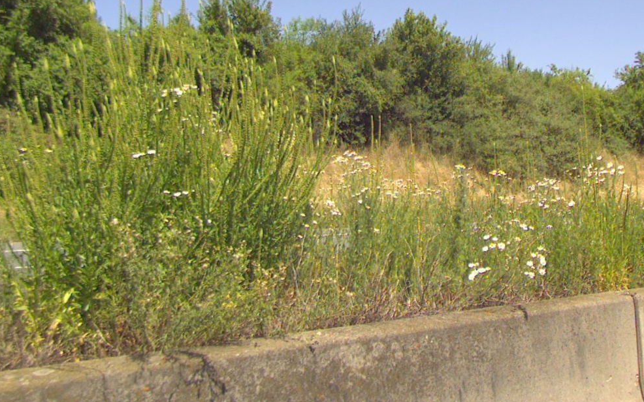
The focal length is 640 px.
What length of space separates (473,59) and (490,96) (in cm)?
258

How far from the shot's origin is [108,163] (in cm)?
283

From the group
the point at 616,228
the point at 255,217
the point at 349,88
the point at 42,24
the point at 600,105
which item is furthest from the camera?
the point at 600,105

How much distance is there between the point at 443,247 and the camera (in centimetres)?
365

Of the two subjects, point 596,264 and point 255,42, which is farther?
point 255,42

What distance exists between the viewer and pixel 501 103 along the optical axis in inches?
1411

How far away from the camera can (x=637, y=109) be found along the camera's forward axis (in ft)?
133

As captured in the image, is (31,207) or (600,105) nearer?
(31,207)

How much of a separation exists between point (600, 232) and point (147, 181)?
2.76 m

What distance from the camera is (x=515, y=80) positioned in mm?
36058

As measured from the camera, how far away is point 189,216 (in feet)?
8.86

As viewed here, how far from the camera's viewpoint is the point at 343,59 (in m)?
31.6

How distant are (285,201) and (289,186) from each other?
0.07 m

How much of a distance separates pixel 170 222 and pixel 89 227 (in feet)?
1.48

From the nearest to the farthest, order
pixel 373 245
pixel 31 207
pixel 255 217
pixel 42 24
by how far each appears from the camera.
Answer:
1. pixel 31 207
2. pixel 255 217
3. pixel 373 245
4. pixel 42 24

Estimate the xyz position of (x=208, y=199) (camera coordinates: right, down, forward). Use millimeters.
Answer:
(-451, -8, 2622)

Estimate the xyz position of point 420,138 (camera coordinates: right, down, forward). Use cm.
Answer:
(517, -316, 3319)

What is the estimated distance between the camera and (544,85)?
3898 cm

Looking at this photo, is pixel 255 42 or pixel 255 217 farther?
pixel 255 42

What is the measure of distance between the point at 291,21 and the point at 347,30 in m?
3.21

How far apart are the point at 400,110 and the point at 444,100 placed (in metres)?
2.47

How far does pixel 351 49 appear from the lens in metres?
33.5

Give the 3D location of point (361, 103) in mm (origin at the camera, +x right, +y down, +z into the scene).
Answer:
(1979, -4616, 31217)
